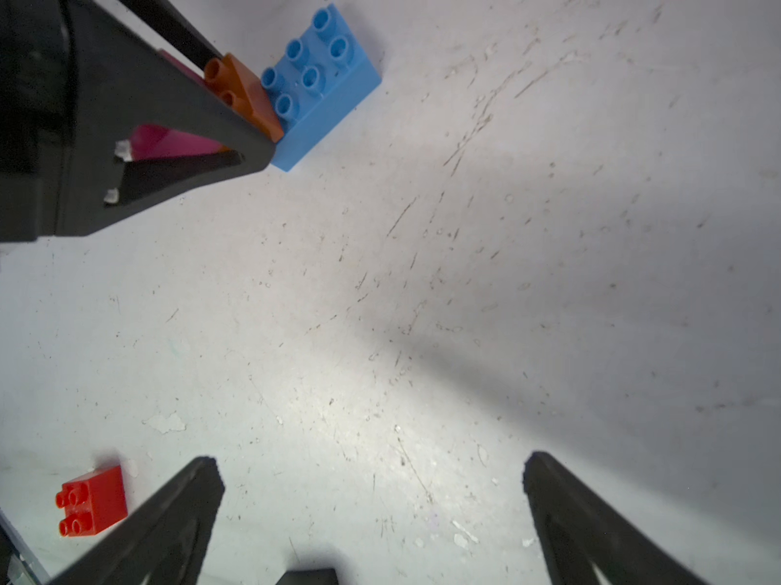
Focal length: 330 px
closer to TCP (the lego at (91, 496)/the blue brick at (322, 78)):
blue brick
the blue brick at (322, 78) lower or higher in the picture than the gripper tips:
higher
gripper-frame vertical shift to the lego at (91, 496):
down 11.7 cm
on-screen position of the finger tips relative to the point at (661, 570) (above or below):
above
